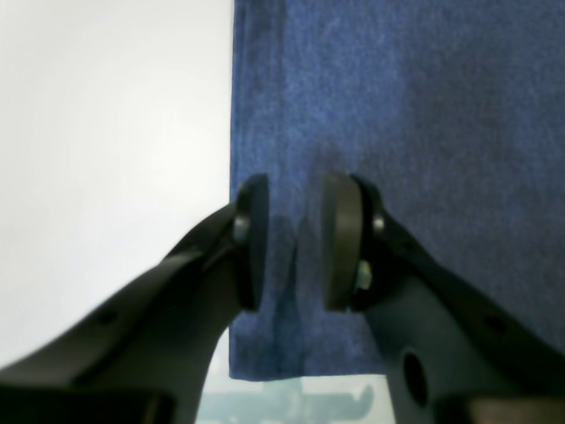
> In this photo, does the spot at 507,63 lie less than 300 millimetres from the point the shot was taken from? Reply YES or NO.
YES
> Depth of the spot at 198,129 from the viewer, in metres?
Roughly 0.157 metres
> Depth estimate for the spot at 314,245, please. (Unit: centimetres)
Roughly 15.3 centimetres
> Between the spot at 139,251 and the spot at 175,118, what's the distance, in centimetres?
Roughly 6.6 centimetres
